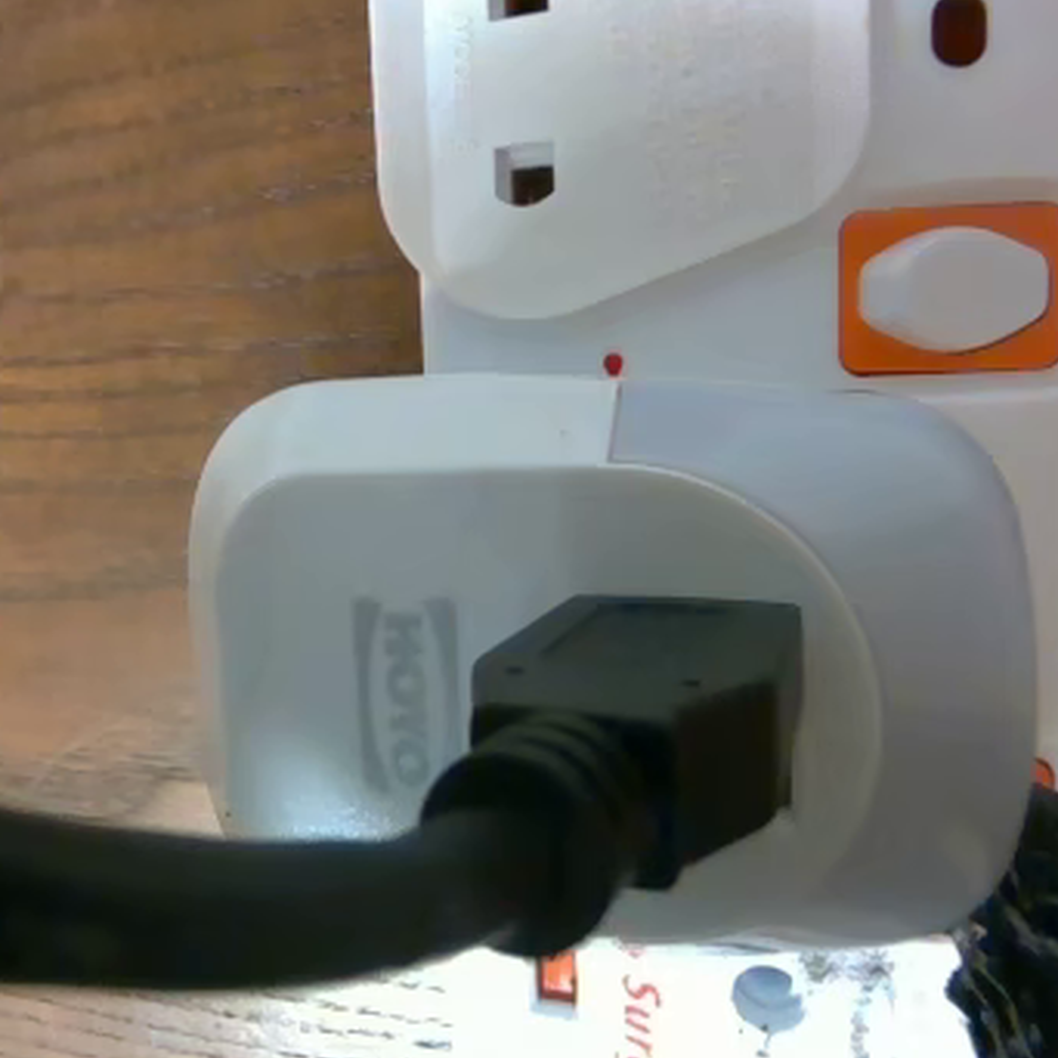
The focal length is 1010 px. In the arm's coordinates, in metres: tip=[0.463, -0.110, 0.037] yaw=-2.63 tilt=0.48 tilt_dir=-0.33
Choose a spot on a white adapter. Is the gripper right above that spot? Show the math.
White adapter: pixel (740, 159)
Going straight down, the gripper lands at: (504, 738)
Gap right in the image ≈ 0.029 m
Gap up in the image ≈ 0.068 m
Image right, in the arm's axes = (cos(yaw), sin(yaw)) = (cos(-2.63), sin(-2.63)) = (-0.872, -0.490)
Image up, in the arm's axes = (-sin(yaw), cos(yaw)) = (0.490, -0.872)
Move = gap right * image right + gap up * image up = 0.029 * (-0.872, -0.490) + 0.068 * (0.490, -0.872) = (0.008, -0.074) m
Goal = tip + move = (0.463, -0.110) + (0.008, -0.074) = (0.471, -0.184) m
Length of the move = sqrt(0.008^2 + (-0.074)^2) = 0.074 m
Lined up (within 0.02 m)? 0.074 >= 0.02, so no
